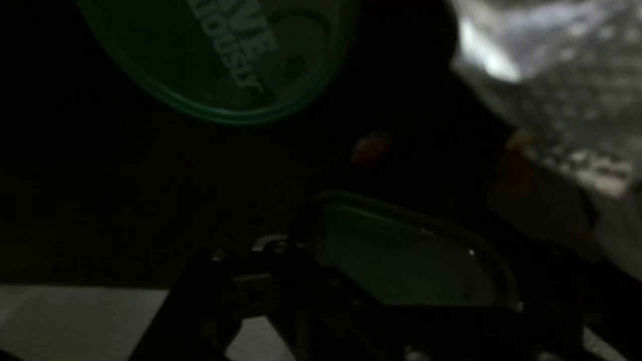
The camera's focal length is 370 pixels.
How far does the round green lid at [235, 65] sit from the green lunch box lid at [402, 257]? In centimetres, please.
9.8 cm
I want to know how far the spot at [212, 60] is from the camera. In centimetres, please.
12.4 cm
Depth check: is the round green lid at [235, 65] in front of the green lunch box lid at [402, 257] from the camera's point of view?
yes
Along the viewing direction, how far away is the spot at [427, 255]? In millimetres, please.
150 mm
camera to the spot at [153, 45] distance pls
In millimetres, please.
122 mm
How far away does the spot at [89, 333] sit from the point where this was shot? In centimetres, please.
21.6 cm
